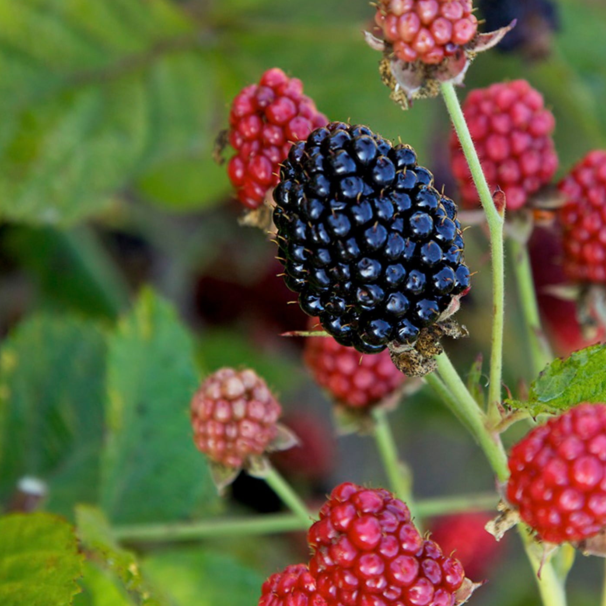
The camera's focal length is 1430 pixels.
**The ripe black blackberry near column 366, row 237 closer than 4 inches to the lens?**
no

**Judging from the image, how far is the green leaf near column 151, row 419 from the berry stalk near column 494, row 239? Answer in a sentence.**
The distance is about 2.8 inches.

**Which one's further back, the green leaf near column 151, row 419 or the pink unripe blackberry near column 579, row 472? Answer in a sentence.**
The green leaf is deeper.

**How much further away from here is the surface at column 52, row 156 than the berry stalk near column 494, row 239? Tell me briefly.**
Close to 2.9 inches.

